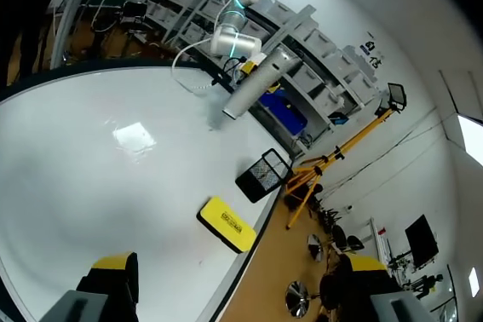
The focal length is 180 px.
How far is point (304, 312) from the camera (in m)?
1.223
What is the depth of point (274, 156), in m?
0.416
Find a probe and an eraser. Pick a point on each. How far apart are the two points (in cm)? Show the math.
Probe: pixel (255, 84), depth ≈ 31.9 cm
Eraser: pixel (227, 223), depth ≈ 30.1 cm
Offset in the image plane ≈ 26.7 cm
Depth offset = 31.9 - 30.1 = 1.8 cm
Total distance = √(offset in the image plane² + depth offset²) = √(26.7² + 1.8²) = 26.8 cm
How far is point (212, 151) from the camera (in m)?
0.430
